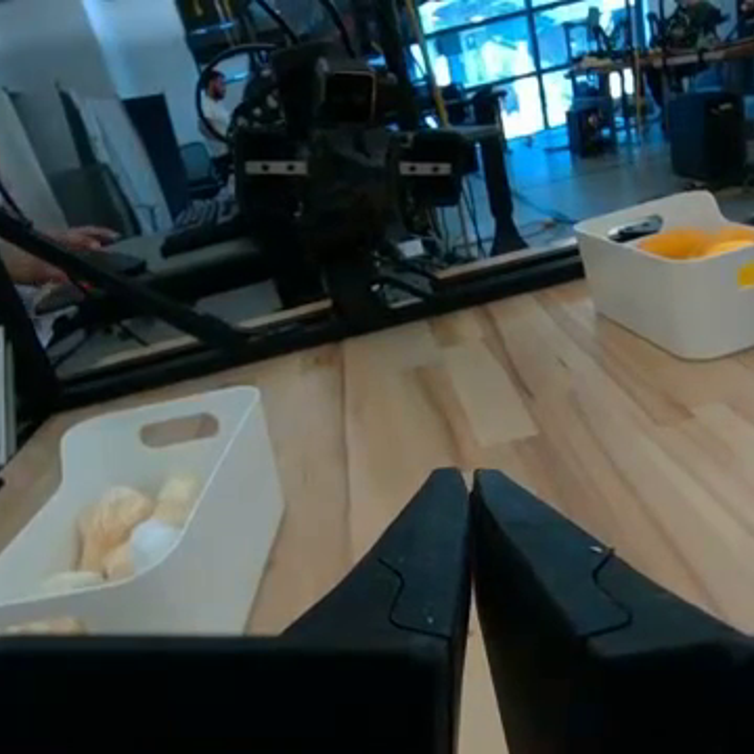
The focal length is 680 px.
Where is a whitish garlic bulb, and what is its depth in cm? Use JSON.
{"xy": [124, 505], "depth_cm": 42.1}
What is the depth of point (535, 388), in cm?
53.2
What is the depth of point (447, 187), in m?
0.583
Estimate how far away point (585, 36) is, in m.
4.543
